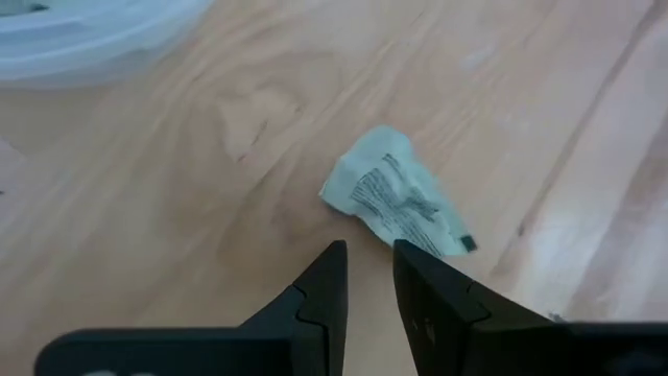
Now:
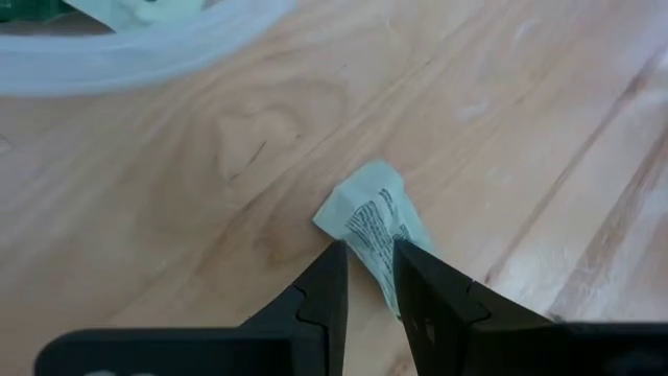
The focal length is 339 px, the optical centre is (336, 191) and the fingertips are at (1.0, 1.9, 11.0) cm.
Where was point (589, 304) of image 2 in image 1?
[640, 243]
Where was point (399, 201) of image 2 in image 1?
[407, 163]
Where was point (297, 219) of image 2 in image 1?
[308, 193]
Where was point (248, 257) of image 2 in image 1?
[267, 234]
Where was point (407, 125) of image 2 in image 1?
[408, 83]
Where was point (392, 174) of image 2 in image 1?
[397, 137]
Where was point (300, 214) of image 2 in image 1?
[309, 187]
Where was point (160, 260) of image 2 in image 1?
[181, 247]
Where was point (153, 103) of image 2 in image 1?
[151, 96]
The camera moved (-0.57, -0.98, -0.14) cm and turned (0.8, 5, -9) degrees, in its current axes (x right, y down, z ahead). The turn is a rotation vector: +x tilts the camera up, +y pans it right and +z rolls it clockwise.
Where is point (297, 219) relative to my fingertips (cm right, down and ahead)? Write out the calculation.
In image 1: (308, 193)
Lens distortion: small
Corrected for the turn = (308, 193) rotated by (-0.8, -5, 9) degrees = (278, 191)
Disparity in y = 191 - 219 = -28 px
Pixels from centre = 191 - 191 = 0 px
Depth = (focal length · move down - pixels from centre · move ahead) / disparity = (339 · (-0.98) - 0 · (-0.14)) / (-28) = (-332.22 - 0) / (-28) = -332.22 / (-28) = 11.9 cm
Right of the camera = (x - centre x) · depth / focal length = (297 - 336) · 11.9 / 339 = -1.4 cm
Down from the camera = (y - centre y) · depth / focal length = (219 - 191) · 11.9 / 339 = 1.0 cm
From the fingertips = (right, down, depth) - fingertips = (-1.4, 1.0, 11.9) - (1.0, 1.9, 11.0) = (-2.4, -0.9, 0.9) cm
Between the fingers? maybe
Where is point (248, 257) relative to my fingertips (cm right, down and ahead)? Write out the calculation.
In image 1: (267, 234)
Lens distortion: small
Corrected for the turn = (267, 234) rotated by (-0.8, -5, 9) degrees = (229, 226)
Disparity in y = 226 - 257 = -31 px
Pixels from centre = 226 - 191 = 35 px
Depth = (focal length · move down - pixels from centre · move ahead) / disparity = (339 · (-0.98) - 35 · (-0.14)) / (-31) = (-332.22 - (-4.9)) / (-31) = -327.32 / (-31) = 10.6 cm
Right of the camera = (x - centre x) · depth / focal length = (248 - 336) · 10.6 / 339 = -2.8 cm
Down from the camera = (y - centre y) · depth / focal length = (257 - 191) · 10.6 / 339 = 2.1 cm
From the fingertips = (right, down, depth) - fingertips = (-2.8, 2.1, 10.6) - (1.0, 1.9, 11.0) = (-3.8, 0.2, -0.4) cm
Between the fingers? maybe
